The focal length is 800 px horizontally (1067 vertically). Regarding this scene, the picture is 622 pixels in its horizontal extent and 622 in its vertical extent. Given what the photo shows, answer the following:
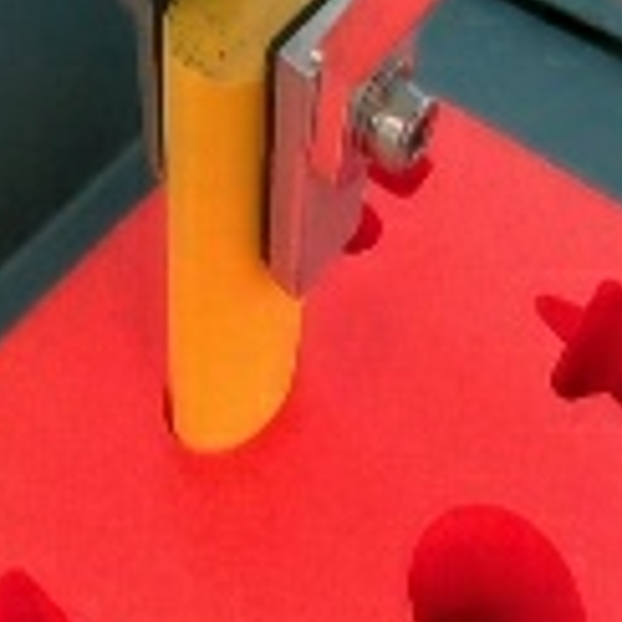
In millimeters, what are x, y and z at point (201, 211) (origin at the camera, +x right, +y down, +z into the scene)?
(-19, -13, 140)

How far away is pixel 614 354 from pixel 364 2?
5.38 inches

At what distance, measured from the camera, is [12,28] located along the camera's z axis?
0.252 meters

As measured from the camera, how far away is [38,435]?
174 millimetres

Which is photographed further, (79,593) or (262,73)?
(79,593)

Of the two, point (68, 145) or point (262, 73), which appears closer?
point (262, 73)

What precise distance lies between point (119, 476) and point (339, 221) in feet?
0.222

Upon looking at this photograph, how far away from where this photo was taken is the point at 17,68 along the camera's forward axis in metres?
0.257

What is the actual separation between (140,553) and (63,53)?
0.526ft

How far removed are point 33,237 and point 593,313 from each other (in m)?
0.182

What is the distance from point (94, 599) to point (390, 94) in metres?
0.095

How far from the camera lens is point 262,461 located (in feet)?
0.587

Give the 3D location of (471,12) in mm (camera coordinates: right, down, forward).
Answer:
(72, -103, 382)

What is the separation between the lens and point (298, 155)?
12.5 cm

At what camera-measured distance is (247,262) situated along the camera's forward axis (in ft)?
0.482

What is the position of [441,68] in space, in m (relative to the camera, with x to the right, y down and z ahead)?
(0.055, -0.078, 0.356)

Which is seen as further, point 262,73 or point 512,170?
point 512,170

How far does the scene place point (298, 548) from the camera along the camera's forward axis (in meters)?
0.169

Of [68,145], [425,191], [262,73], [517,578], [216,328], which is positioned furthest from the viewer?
[68,145]

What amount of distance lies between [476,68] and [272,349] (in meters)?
0.223

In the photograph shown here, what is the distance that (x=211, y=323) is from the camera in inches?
6.13

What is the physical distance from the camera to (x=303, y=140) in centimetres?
12.3

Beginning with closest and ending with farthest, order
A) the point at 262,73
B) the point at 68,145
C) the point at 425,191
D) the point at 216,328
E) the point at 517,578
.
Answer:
the point at 262,73, the point at 216,328, the point at 517,578, the point at 425,191, the point at 68,145
